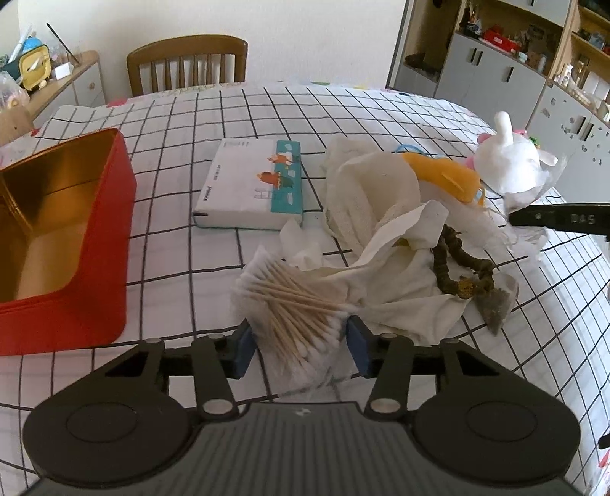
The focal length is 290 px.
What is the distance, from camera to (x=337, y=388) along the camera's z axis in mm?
153

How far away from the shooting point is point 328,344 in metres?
0.15

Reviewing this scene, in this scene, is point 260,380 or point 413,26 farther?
point 413,26

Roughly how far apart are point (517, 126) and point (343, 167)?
216.4cm

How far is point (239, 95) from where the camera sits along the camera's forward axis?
0.40 m

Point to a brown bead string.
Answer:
(453,267)

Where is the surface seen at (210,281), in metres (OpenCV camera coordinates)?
(-0.063, 0.019, 0.190)

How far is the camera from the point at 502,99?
4.950ft

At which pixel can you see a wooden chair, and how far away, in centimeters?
[187, 47], 73.3 centimeters

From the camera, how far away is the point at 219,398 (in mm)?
63

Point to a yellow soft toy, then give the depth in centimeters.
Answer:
(446,176), 25.0 centimeters

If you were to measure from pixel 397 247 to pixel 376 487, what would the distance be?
0.562 ft

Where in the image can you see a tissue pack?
(251, 183)

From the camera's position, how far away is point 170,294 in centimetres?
18.0

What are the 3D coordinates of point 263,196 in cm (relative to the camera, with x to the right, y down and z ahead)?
(-3.1, -4.5, 21.9)

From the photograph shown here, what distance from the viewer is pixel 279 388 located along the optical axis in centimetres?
15.1

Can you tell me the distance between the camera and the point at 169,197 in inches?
9.45

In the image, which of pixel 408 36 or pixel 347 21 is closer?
pixel 347 21

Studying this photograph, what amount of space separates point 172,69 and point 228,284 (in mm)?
1038

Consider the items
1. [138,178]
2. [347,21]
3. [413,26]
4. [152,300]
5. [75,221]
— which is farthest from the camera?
[413,26]

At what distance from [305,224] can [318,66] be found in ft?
3.70
